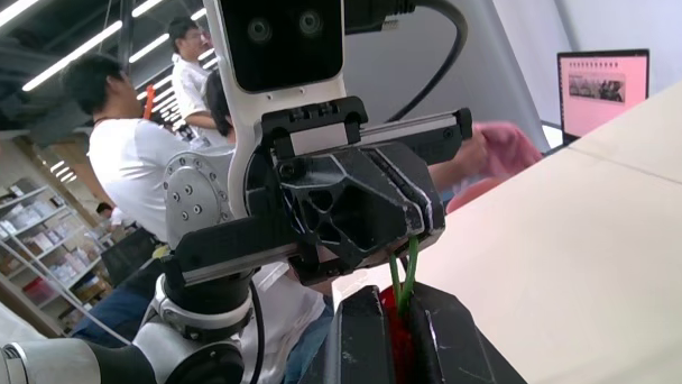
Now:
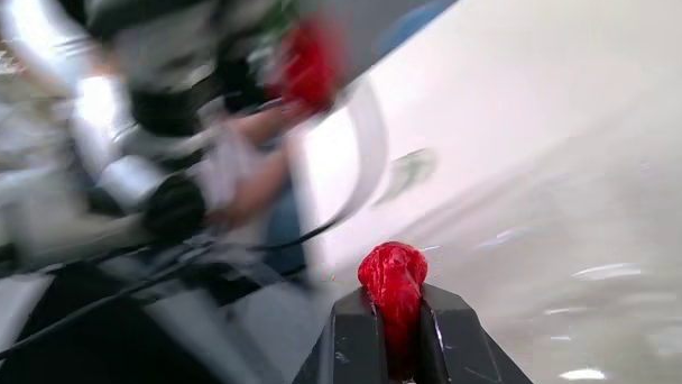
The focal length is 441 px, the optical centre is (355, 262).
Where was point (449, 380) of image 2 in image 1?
on the gripper
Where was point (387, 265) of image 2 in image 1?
moved
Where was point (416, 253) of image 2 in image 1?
moved
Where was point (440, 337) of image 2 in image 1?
on the gripper
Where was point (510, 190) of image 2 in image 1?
out of view
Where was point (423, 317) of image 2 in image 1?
on the gripper
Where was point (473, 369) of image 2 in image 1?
on the gripper
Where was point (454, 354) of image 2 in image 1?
on the gripper
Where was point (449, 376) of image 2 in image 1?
on the gripper
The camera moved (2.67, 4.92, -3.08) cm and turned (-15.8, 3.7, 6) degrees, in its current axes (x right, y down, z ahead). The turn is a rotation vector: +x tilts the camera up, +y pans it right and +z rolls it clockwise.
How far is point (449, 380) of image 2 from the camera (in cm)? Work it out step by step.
In image 1: it moves with the camera, so can't triangulate
Depth ≈ 6.4 cm
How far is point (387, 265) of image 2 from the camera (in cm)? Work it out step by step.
In image 1: it moved, so can't triangulate
Depth ≈ 8.7 cm
